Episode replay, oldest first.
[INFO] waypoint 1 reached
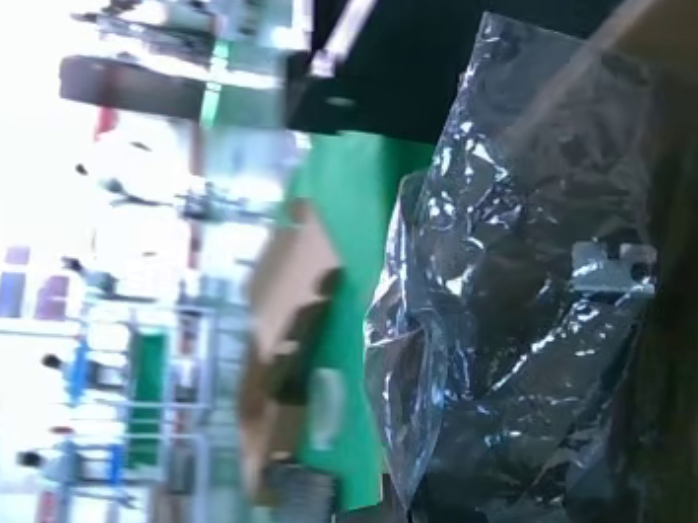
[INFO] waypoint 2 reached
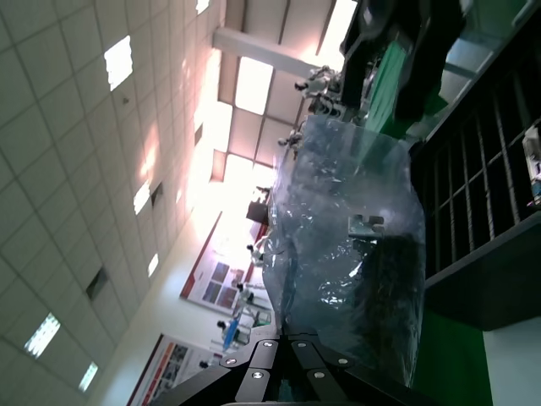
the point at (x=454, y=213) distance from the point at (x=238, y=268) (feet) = 26
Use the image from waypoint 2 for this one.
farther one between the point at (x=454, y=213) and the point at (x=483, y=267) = point at (x=454, y=213)
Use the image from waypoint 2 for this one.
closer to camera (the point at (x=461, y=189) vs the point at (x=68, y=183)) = point at (x=461, y=189)
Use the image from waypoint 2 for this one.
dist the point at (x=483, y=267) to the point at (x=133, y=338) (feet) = 27
